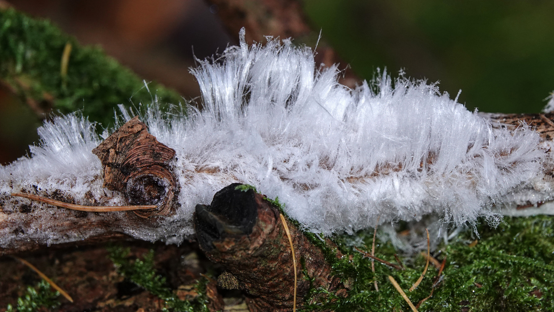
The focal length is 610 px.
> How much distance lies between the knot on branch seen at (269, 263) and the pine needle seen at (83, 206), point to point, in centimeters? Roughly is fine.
approximately 4 cm
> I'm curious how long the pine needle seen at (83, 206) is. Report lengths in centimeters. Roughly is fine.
approximately 3 cm
